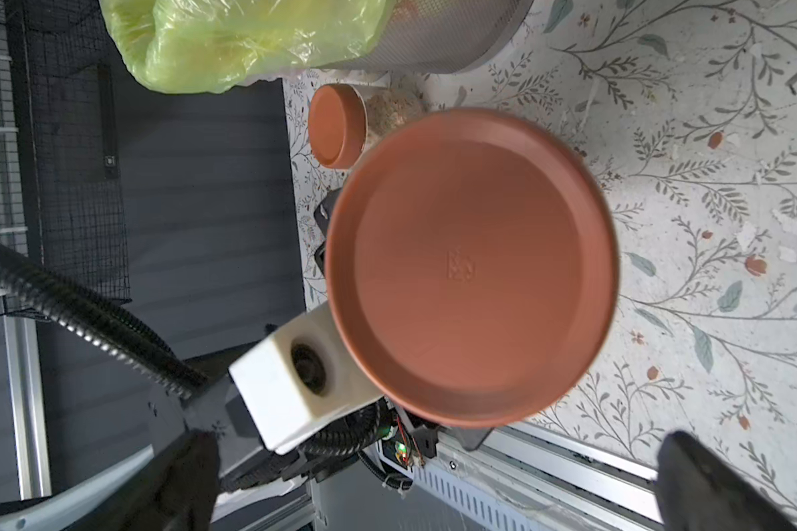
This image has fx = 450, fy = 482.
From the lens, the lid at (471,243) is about 12.1 cm away.
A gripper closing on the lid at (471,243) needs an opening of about 7.9 cm.
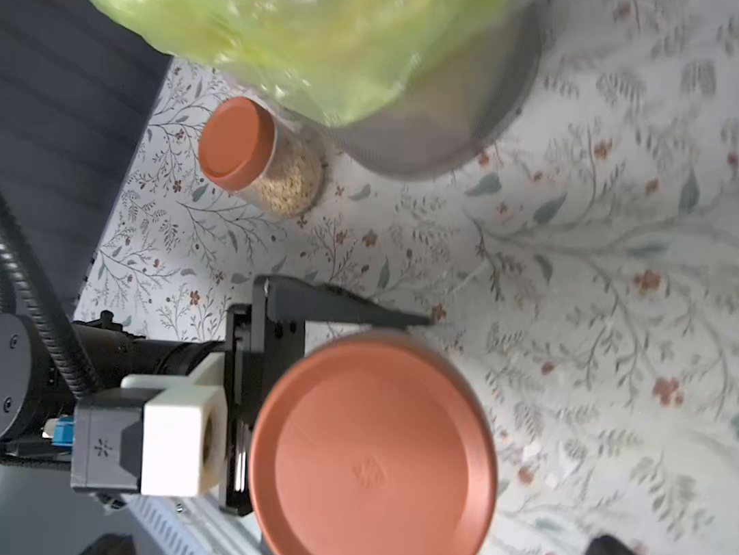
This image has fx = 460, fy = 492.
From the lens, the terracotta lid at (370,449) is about 15.0 cm away.
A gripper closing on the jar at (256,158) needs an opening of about 7.7 cm.
